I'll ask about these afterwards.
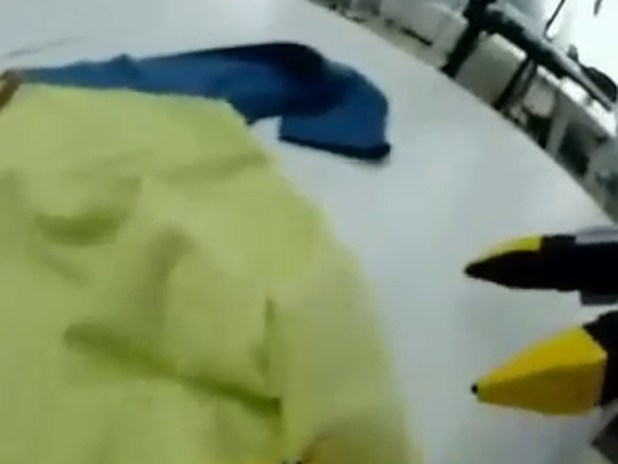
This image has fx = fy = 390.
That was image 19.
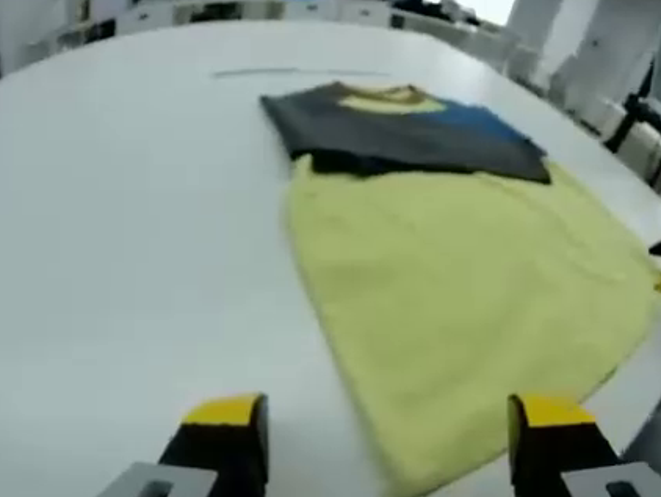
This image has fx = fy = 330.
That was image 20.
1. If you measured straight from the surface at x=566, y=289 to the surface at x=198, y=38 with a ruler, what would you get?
About 83.4 cm
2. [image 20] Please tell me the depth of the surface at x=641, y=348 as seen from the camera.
About 16.0 cm
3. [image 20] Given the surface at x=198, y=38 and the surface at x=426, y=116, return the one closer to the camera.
The surface at x=426, y=116
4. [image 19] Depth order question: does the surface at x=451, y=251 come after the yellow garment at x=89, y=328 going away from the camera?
Yes
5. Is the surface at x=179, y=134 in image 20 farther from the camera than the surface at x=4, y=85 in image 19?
Yes
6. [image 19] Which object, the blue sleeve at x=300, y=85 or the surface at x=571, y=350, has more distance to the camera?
The blue sleeve at x=300, y=85
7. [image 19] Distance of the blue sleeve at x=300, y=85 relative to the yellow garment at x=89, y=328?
About 25.0 cm
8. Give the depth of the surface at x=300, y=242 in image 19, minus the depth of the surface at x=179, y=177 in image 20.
-4.7 cm
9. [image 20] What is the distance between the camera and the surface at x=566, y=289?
About 19.8 cm
